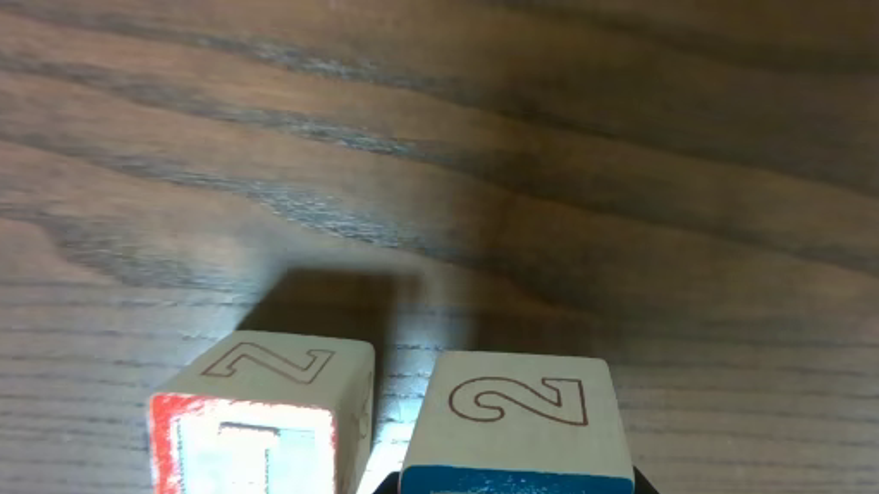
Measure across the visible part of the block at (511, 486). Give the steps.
Physical size: about 3.0 cm
Edge pixels: (401, 486), (632, 486)
Size in the image = 632 - 401 = 231 px
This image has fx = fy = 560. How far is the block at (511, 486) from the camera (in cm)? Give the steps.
Distance = focal length * physical size / size in the image = 560 * 3.0 / 231 = 7.3 cm
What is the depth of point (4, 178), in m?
0.107
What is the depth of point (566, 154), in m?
0.108
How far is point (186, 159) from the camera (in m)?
0.107
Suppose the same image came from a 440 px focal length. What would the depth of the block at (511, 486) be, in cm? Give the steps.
Distance = focal length * physical size / size in the image = 440 * 3.0 / 231 = 5.7 cm
